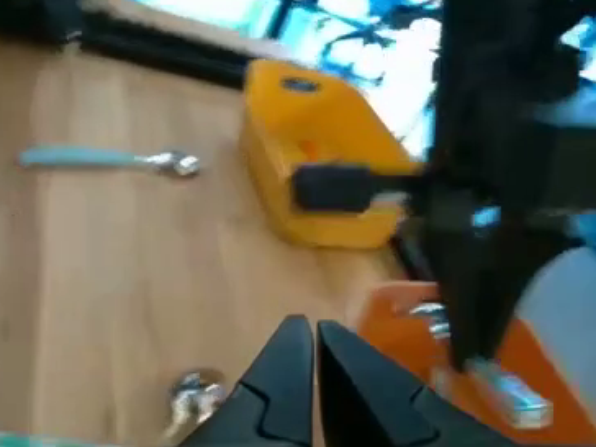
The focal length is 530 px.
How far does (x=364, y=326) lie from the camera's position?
349 mm

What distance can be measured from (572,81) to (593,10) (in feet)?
0.09

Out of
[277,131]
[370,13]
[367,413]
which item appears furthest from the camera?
[370,13]

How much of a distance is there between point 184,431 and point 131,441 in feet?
0.10

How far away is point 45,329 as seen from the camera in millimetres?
312

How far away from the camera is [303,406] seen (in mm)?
67

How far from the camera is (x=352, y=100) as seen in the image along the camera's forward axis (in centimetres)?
60.2

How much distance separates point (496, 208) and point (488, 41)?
6.9 cm

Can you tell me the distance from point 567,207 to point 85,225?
32.3 cm

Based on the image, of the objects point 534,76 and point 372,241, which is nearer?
point 534,76

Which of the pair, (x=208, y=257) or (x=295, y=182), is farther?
(x=208, y=257)

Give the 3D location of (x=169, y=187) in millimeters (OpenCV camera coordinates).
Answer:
(-113, -31, 464)

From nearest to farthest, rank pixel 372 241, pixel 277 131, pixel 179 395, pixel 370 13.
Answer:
pixel 179 395 < pixel 372 241 < pixel 277 131 < pixel 370 13

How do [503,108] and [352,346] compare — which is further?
[503,108]

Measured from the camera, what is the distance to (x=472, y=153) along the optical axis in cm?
22.9

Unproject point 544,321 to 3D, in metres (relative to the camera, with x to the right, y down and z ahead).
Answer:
(1.012, 0.407, 2.205)

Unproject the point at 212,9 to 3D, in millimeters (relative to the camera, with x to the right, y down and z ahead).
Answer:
(-499, -1232, 3083)

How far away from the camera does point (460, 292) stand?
24.8 cm

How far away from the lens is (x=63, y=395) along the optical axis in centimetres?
28.8

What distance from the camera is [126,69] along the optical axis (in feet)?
1.91

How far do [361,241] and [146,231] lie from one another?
19.7 centimetres

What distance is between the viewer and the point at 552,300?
235.3cm

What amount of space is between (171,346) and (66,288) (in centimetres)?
7.9
